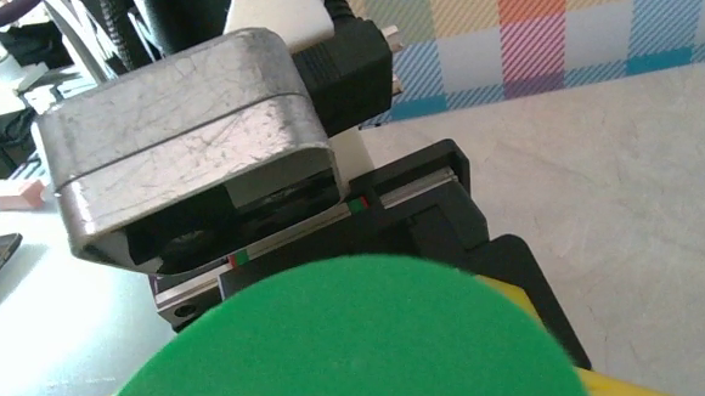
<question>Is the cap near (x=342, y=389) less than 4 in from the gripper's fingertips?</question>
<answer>Yep</answer>
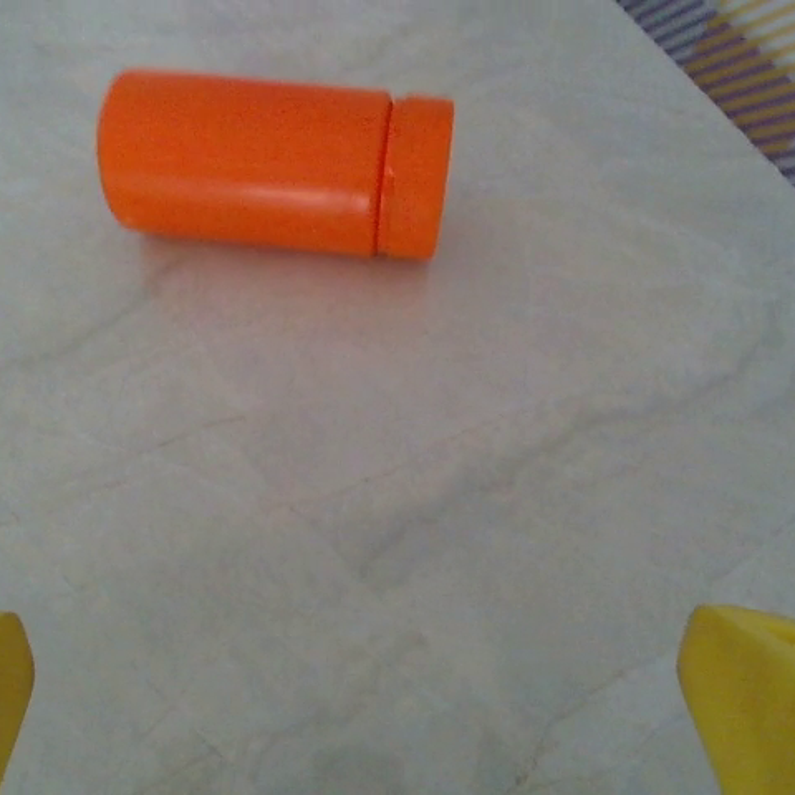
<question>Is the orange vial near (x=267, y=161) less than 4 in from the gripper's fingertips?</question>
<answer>Nope</answer>
